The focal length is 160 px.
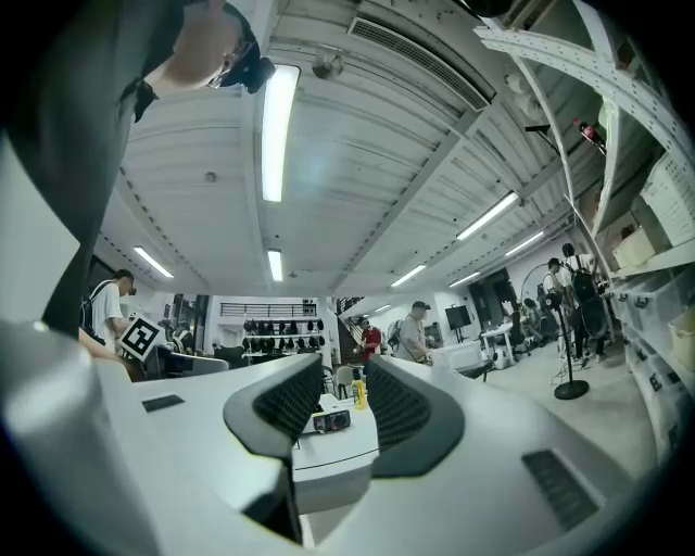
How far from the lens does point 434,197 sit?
2177 millimetres

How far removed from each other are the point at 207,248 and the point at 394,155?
11.253ft

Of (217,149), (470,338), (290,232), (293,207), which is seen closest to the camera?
(217,149)

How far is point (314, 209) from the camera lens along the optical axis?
2211 millimetres

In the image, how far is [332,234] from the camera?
278.1cm

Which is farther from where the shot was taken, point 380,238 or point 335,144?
point 380,238

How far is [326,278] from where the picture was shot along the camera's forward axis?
4486mm

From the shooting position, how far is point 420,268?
11.312 feet

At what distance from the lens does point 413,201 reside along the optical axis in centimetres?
198.4

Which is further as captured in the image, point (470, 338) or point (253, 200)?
point (470, 338)

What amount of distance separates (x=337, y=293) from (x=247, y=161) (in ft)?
13.963

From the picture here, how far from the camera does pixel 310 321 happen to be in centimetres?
403.7

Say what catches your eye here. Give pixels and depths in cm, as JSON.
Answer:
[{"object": "stove", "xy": [331, 421], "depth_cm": 48.6}]

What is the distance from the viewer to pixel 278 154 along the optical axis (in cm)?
108.9

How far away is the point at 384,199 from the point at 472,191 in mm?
1484

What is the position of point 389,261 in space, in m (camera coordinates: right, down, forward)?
(1.011, -0.358, 3.906)

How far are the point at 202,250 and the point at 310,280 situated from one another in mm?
2701

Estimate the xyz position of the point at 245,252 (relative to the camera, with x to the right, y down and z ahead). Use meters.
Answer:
(-1.985, -0.454, 2.864)
